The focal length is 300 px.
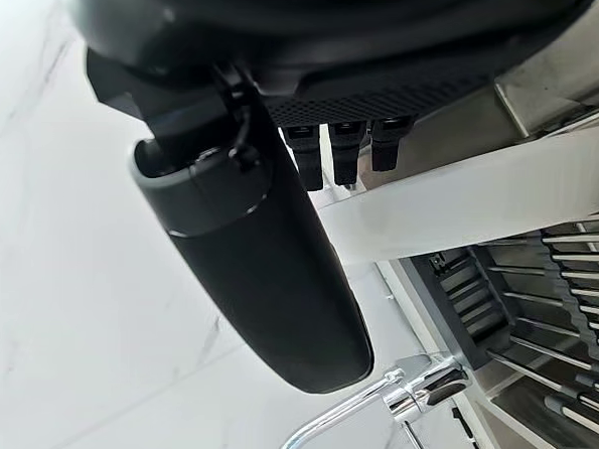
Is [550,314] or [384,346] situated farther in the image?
[384,346]

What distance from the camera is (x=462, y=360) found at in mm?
350

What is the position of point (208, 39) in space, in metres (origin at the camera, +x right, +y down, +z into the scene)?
(-0.014, -0.028, 0.046)

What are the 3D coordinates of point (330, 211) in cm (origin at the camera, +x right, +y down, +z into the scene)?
(1.6, -0.6, 15.2)

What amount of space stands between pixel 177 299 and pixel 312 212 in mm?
486

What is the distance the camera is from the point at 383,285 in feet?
1.64

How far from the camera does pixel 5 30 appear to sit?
1.743 ft

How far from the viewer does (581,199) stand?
0.448ft

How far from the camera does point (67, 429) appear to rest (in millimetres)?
447

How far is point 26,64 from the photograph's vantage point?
1.714 ft

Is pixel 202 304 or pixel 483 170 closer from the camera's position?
pixel 483 170

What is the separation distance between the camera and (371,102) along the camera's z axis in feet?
0.22

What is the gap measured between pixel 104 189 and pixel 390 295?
19.77 inches

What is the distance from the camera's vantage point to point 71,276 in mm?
474

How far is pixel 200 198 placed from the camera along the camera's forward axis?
0.06 meters

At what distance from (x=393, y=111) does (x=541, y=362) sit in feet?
1.23

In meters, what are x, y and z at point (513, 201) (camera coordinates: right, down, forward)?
(0.092, -0.010, 0.130)

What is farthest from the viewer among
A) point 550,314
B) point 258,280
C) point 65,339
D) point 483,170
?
point 65,339

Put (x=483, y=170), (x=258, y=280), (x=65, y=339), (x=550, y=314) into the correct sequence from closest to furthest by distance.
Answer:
(x=258, y=280) < (x=483, y=170) < (x=550, y=314) < (x=65, y=339)

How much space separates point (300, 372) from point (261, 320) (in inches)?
0.80

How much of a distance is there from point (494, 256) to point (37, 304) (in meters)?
0.63

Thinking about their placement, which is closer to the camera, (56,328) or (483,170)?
(483,170)

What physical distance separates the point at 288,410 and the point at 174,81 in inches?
21.01
